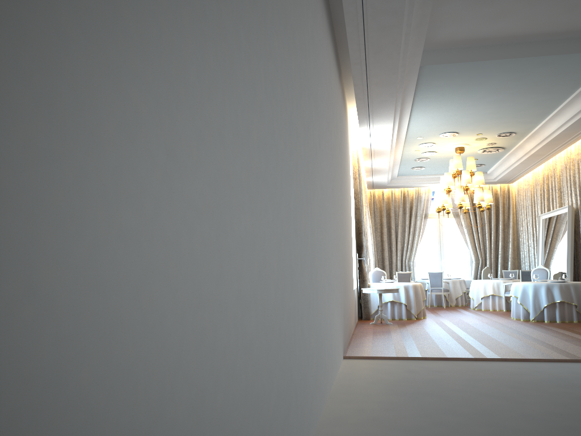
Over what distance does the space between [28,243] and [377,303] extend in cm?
1158

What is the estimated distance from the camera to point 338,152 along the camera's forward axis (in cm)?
717

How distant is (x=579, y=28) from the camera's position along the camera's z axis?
7.22 meters

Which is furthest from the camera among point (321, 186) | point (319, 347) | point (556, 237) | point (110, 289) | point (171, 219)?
point (556, 237)

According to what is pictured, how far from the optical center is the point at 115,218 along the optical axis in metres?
0.98

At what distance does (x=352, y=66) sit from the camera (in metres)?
7.22

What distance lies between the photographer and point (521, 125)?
11.2 m

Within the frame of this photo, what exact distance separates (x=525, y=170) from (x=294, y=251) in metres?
13.8

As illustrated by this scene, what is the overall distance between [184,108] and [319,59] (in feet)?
12.8

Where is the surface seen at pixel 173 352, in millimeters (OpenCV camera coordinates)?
(-288, 330, 1237)

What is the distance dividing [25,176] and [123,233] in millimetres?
298

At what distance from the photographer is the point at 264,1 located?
2.44 meters

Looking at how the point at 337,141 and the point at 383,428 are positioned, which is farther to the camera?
the point at 337,141

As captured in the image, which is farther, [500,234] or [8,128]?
[500,234]

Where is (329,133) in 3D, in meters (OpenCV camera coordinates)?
(0.46, -0.99, 5.88)

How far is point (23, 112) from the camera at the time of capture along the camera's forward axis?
0.73 m

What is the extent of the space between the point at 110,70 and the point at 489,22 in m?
7.22

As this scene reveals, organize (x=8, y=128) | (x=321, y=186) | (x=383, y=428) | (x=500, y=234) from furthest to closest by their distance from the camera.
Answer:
1. (x=500, y=234)
2. (x=321, y=186)
3. (x=383, y=428)
4. (x=8, y=128)

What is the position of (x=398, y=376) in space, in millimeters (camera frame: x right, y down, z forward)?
(1207, 1780, 5647)

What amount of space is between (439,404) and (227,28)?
3856 millimetres

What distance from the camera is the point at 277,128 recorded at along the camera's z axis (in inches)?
106

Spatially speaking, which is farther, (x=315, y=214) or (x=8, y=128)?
(x=315, y=214)

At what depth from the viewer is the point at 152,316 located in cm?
113
